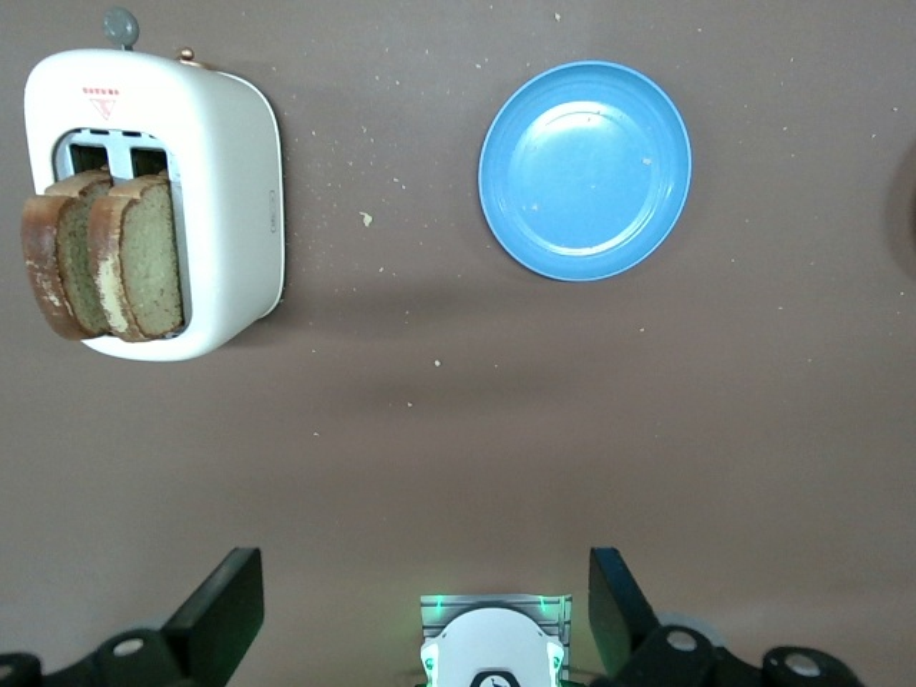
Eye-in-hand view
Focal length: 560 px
Operator: Suppose the photo is turned upside down. Does the bread located at <55, 218> end up nearer the top than the toaster located at <138, 113>?
Robot: Yes
Operator: Does dragging the toaster located at <138, 113> leftward take it away from the middle of the image?
Robot: Yes
Operator: Drag the bread located at <55, 218> horizontally toward the nearest side edge of the frame. Which of its sides is at the back, right or left?
Robot: Right
Operator: If a marble started at the bread located at <55, 218> and rolled straight toward the left edge of the photo, would it cross the photo's centre line?
Robot: No
